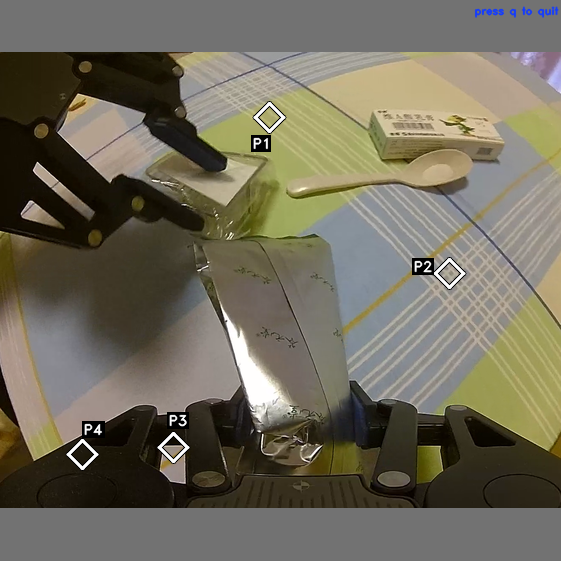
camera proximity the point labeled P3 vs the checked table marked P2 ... point labeled P3
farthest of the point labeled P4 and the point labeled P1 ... point labeled P1
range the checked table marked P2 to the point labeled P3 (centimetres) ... 19.2
